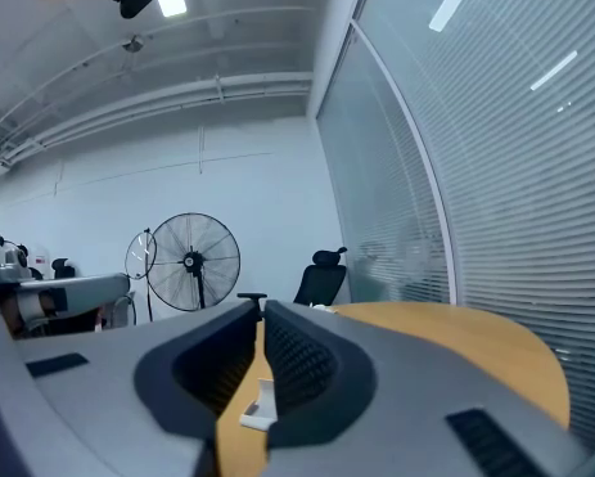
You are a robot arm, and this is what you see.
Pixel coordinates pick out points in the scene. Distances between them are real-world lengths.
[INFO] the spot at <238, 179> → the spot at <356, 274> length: 1493 mm
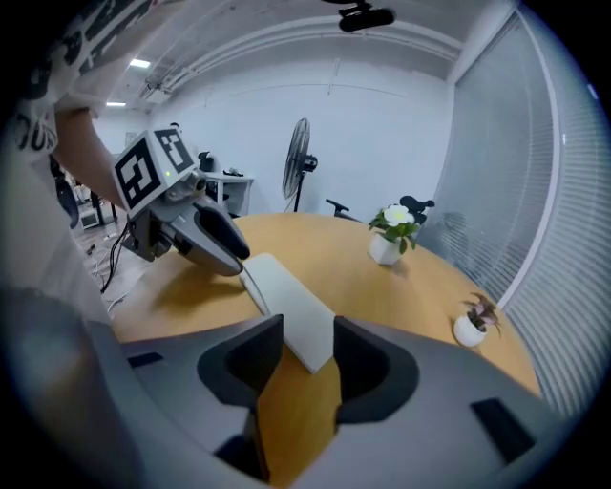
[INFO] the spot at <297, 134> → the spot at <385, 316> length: 1424 mm
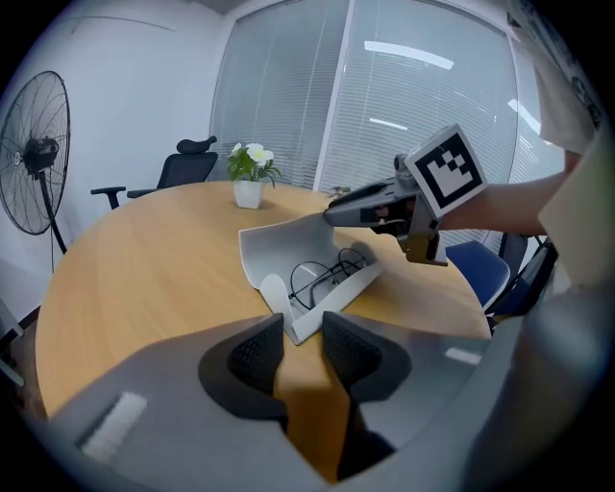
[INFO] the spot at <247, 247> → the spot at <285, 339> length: 96 mm
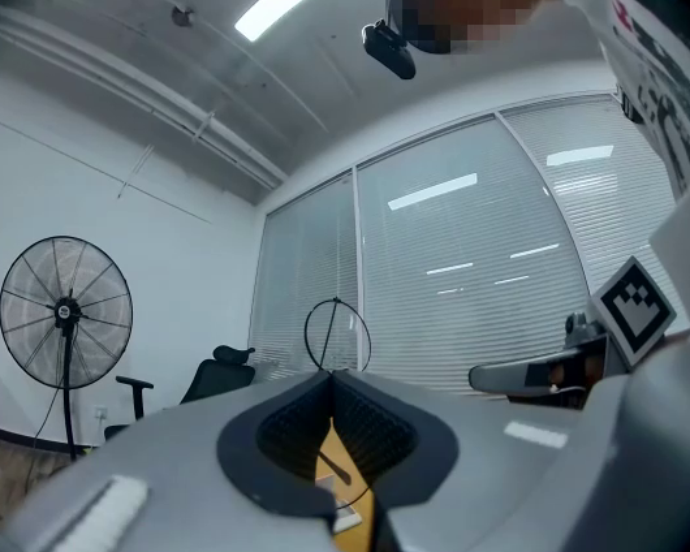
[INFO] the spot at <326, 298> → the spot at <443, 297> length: 705 mm
